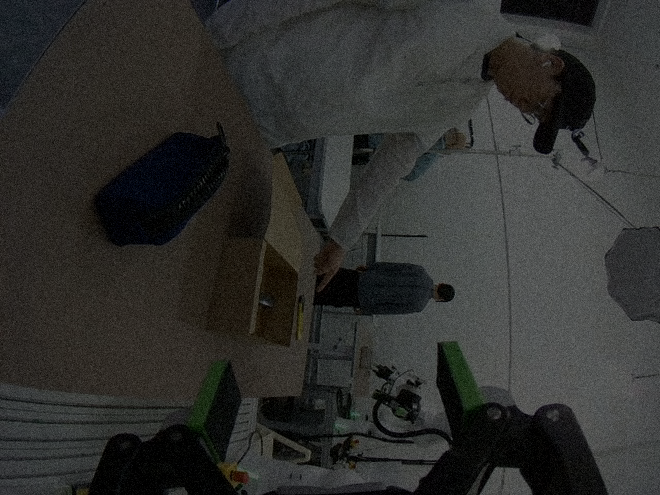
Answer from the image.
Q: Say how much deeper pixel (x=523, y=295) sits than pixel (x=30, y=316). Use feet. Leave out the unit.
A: 12.8
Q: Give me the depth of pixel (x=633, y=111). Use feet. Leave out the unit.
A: 13.1
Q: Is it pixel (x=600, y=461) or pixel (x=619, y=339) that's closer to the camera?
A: pixel (x=600, y=461)
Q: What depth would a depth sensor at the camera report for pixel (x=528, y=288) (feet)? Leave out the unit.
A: 13.7
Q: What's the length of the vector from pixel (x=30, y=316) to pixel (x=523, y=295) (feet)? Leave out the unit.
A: 15.5
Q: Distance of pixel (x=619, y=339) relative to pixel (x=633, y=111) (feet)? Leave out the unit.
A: 11.1
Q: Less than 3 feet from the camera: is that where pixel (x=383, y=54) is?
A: Yes
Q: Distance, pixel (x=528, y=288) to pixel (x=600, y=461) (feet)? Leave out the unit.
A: 7.9
